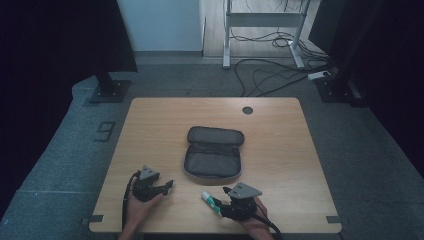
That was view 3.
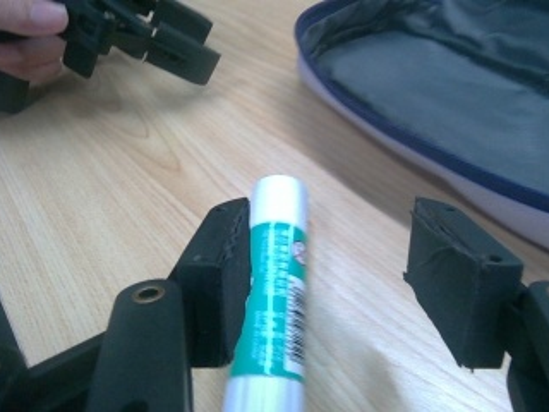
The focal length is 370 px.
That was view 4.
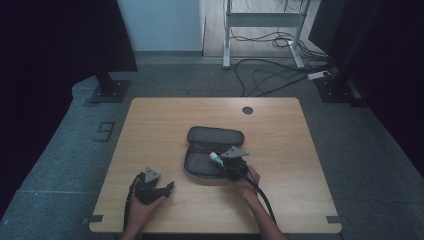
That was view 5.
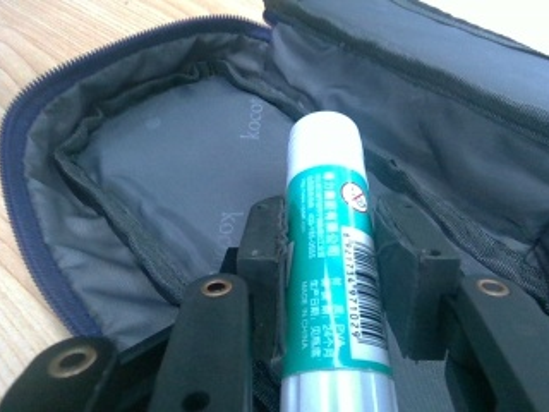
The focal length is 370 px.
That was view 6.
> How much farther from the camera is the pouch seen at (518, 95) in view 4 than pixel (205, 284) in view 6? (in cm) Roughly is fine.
13 centimeters
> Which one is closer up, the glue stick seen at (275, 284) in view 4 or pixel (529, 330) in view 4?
Pixel (529, 330) in view 4
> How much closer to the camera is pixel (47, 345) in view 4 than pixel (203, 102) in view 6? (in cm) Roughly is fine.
3 centimeters
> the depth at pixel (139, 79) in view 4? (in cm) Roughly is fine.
27 centimeters
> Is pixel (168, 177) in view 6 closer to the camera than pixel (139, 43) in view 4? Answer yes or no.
Yes
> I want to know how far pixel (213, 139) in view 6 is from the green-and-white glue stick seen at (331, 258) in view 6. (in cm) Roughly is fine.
11 centimeters
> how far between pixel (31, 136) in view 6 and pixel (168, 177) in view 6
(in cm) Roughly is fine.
5 centimeters
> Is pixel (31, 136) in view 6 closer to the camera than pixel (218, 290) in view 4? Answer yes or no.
No
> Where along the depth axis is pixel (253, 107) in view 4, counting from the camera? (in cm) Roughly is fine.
24 centimeters
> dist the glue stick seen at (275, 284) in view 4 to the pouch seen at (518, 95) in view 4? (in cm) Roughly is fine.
18 centimeters
